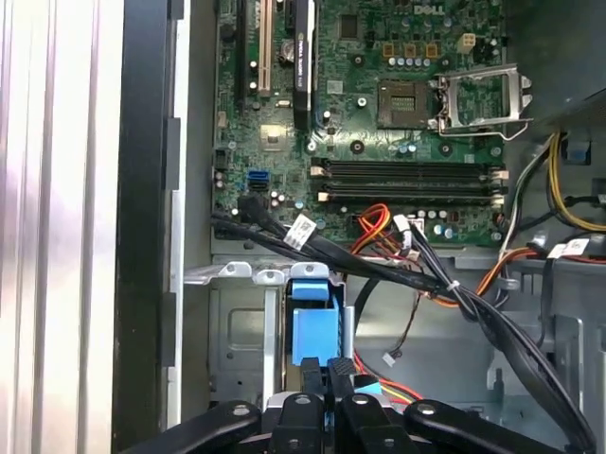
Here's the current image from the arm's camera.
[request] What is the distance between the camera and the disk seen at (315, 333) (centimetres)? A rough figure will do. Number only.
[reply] 17
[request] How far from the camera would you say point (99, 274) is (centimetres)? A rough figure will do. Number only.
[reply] 33
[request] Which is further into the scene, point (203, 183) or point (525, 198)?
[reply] point (525, 198)
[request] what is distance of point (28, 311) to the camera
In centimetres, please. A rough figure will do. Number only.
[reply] 33
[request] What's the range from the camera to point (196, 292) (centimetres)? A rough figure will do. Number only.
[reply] 28
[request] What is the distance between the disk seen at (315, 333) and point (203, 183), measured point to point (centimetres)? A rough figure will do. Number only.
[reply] 16
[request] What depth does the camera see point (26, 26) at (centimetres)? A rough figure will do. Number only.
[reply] 33
